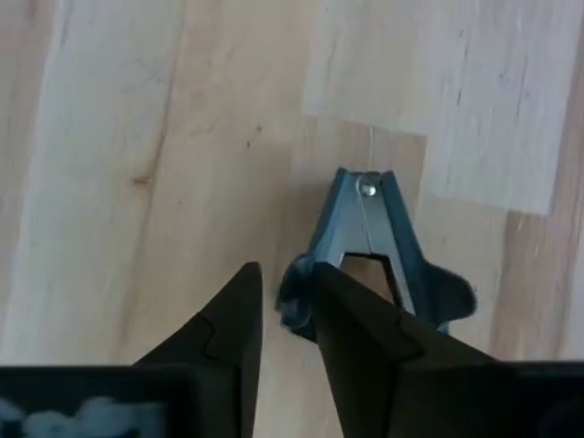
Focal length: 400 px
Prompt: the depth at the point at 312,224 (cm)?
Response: 13.0 cm

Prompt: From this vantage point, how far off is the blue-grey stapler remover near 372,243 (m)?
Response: 0.118 m

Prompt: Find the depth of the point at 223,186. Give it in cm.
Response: 12.9 cm

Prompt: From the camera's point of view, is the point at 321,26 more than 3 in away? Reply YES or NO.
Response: YES

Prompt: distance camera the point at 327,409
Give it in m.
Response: 0.132 m

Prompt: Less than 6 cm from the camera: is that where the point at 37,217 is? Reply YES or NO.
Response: NO

